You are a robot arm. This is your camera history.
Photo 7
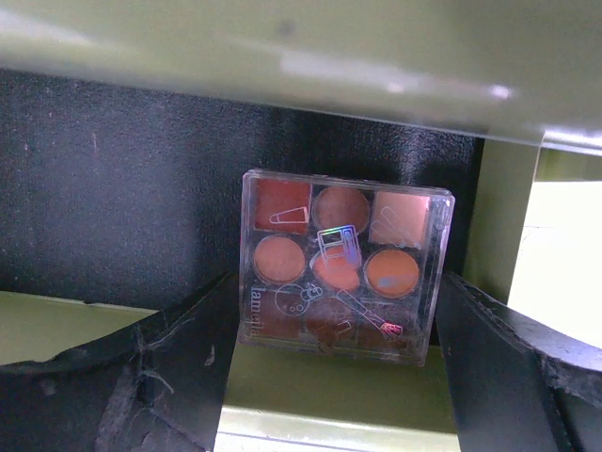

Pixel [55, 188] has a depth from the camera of 18.8cm.
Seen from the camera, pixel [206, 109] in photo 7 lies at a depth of 17.4cm.
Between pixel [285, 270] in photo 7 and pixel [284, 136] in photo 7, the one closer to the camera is pixel [285, 270] in photo 7.
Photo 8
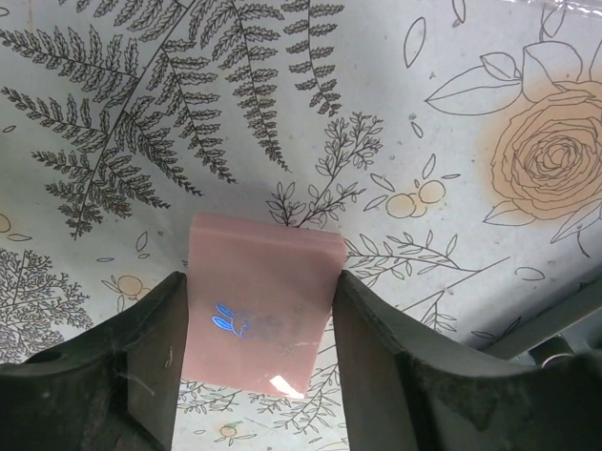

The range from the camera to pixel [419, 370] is 6.7cm.
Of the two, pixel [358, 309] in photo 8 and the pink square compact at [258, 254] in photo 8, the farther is the pink square compact at [258, 254] in photo 8.
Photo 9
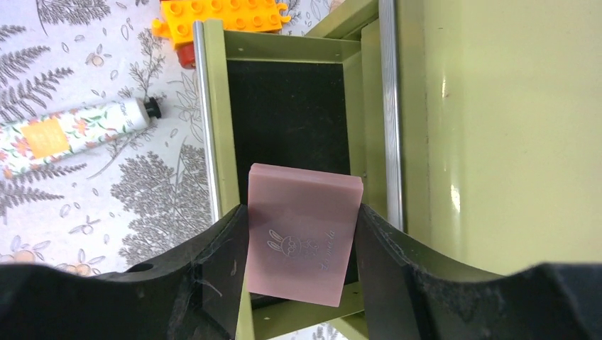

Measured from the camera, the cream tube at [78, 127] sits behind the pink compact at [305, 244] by 7.6cm.
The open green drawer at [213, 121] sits 21.3cm from the camera.
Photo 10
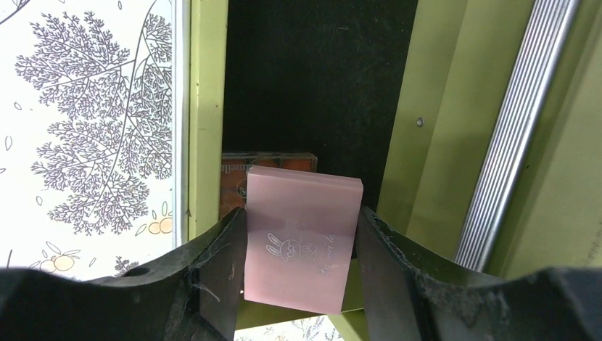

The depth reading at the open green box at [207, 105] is 12.1cm.
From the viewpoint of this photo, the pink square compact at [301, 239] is 13.7cm away.
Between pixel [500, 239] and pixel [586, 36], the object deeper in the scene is pixel [500, 239].
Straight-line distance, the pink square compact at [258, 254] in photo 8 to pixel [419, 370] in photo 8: 7.7cm.
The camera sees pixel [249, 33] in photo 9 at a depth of 22.3cm.
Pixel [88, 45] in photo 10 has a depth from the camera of 15.7cm.
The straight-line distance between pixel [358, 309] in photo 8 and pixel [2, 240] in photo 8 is 13.5cm.
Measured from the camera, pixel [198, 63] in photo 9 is 21.0cm away.
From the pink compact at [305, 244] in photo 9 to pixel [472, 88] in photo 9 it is 11.8cm.
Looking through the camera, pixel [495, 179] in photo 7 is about 14.2cm away.
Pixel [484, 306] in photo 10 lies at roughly 4.3cm from the camera.
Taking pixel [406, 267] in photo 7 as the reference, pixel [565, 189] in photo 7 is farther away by 3.8cm.
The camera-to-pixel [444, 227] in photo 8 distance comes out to 14.3cm.
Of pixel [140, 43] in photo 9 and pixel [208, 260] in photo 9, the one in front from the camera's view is pixel [208, 260] in photo 9.
